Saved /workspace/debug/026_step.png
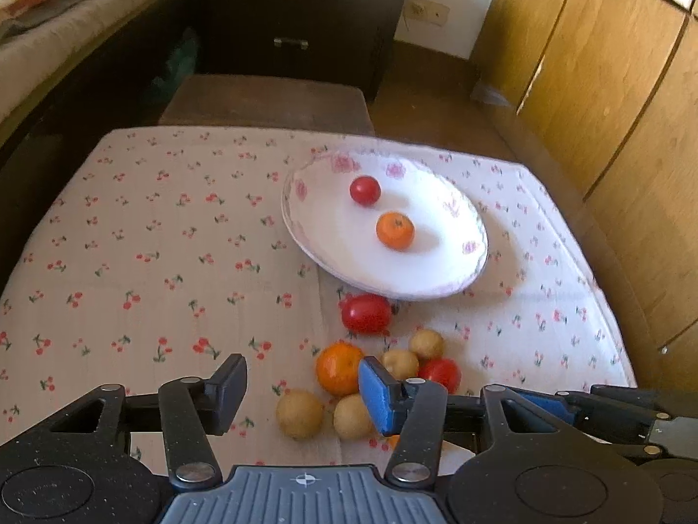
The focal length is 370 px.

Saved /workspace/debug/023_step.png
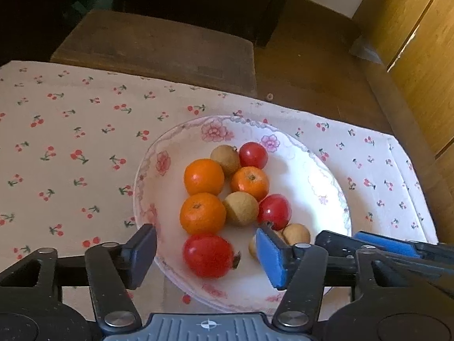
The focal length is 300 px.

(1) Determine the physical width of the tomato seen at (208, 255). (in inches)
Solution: 1.4
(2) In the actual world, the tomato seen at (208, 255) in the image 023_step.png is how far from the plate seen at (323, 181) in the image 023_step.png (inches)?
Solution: 5.5
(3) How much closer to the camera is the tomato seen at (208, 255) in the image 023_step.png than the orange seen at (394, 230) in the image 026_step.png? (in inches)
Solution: 4.1
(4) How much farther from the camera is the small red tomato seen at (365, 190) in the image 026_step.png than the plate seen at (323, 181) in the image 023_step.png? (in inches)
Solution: 2.3
